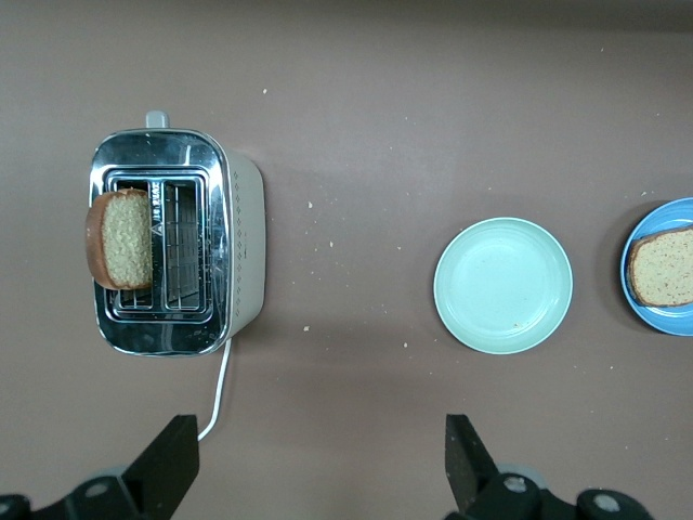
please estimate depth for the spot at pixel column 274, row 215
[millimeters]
I'd estimate 619 mm.
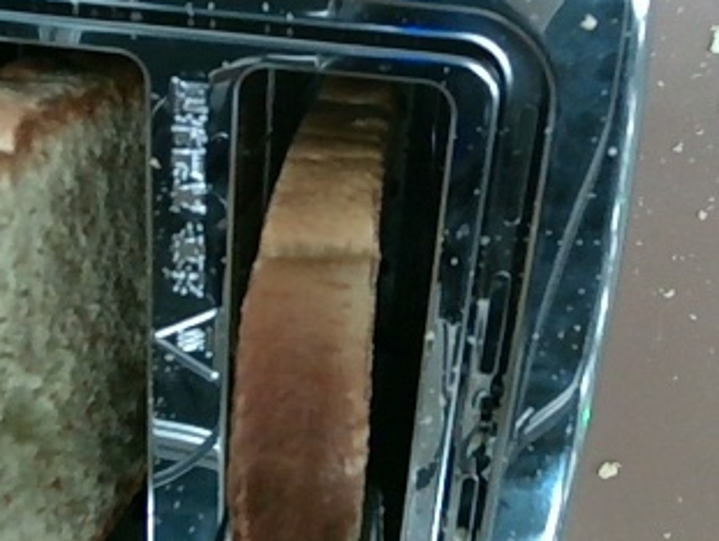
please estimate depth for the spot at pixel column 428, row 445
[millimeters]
I'd estimate 172 mm.
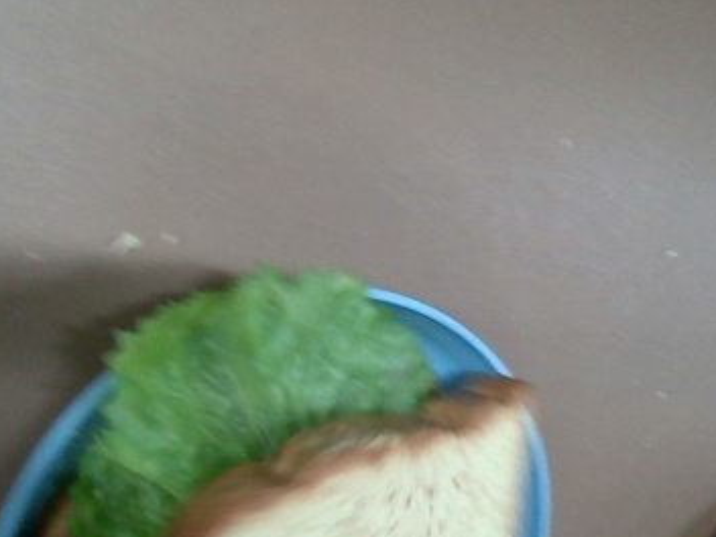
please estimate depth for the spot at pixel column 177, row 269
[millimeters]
I'd estimate 235 mm.
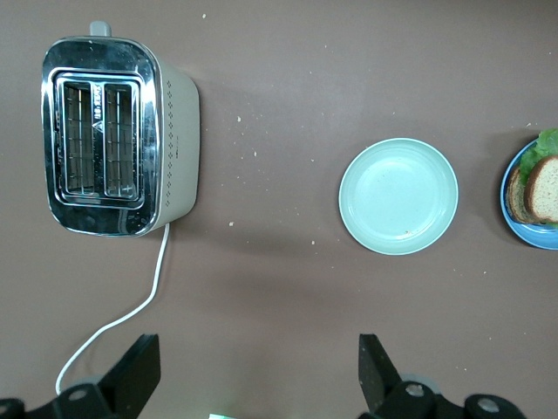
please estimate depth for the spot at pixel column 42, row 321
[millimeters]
I'd estimate 667 mm.
